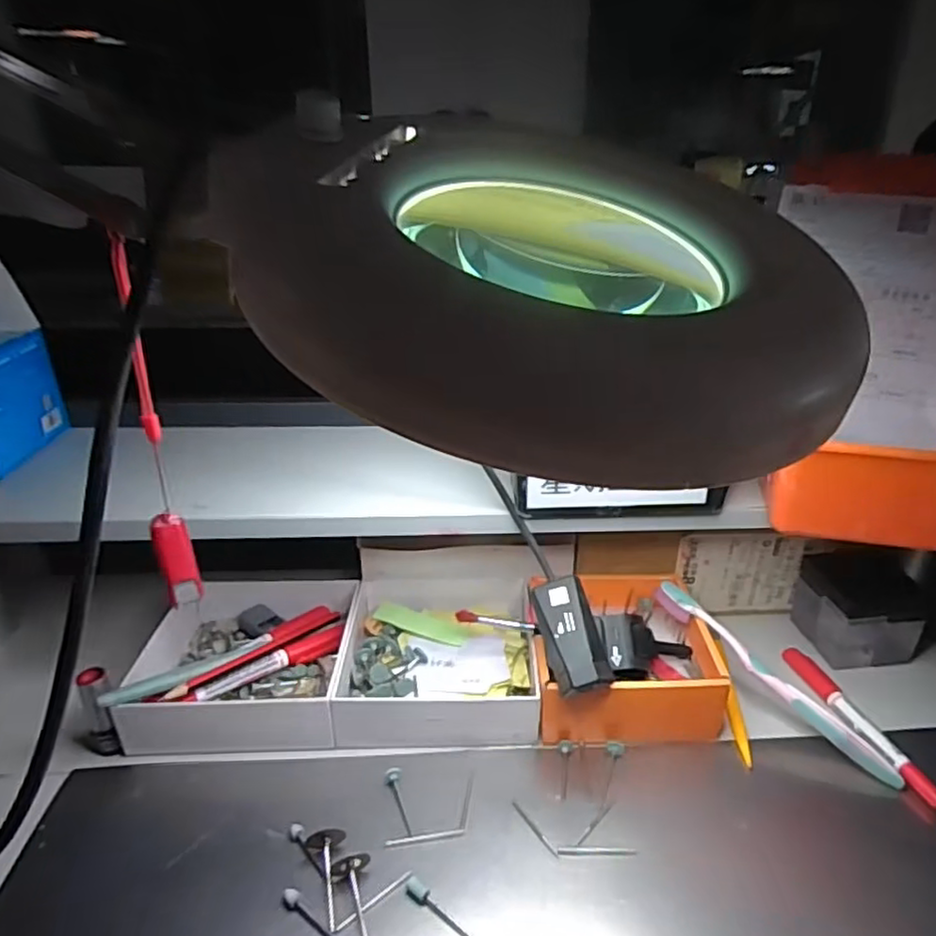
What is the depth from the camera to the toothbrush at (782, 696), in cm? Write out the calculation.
Opposite edges: (657, 588), (903, 790)
Physical size parallel to the image plane ≈ 21.3 cm
Size in pixels = √((903 − 657)² + (790 − 588)²) = 318 px
Focal length ≈ 660 px
Depth = focal length × physical size / size in pixels = 660 × 21.3 / 318 = 44.2 cm
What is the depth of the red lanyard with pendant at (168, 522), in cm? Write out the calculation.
Opposite edges: (109, 233), (194, 602)
Physical size parallel to the image plane ≈ 17.3 cm
Size in pixels = √((194 − 109)² + (602 − 233)²) = 379 px
Depth = focal length × physical size / size in pixels = 660 × 17.3 / 379 = 30.1 cm
